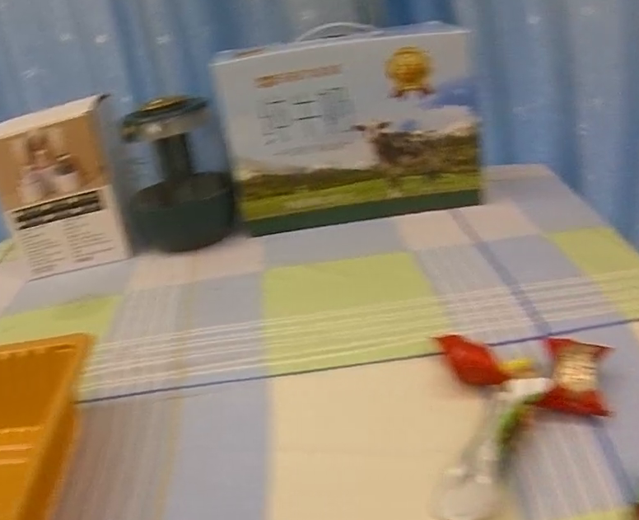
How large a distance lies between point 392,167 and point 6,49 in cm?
74.0

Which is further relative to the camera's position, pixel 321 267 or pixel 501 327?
pixel 321 267

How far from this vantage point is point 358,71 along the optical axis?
0.635 metres

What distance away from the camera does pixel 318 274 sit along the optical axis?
594 millimetres

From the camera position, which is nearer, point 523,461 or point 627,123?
point 523,461

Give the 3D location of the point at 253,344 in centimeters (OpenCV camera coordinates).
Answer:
(-5.4, 6.9, 50.1)

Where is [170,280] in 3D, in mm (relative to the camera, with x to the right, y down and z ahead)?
(-154, 20, 631)

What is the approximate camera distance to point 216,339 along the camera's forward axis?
0.515 m

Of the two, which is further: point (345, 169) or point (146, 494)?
point (345, 169)

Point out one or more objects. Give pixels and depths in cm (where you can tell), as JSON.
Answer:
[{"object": "orange tray", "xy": [59, 417], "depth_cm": 34.7}, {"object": "clear packet", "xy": [475, 483]}]

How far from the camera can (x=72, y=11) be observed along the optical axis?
907mm

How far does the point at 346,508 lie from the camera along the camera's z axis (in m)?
0.339

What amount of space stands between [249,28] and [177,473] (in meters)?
0.744

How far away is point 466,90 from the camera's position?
0.650 meters

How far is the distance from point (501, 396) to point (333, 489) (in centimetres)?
12.5

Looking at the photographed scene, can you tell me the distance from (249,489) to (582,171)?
70.6cm

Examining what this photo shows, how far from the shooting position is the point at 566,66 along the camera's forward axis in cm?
79.2

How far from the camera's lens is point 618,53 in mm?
759
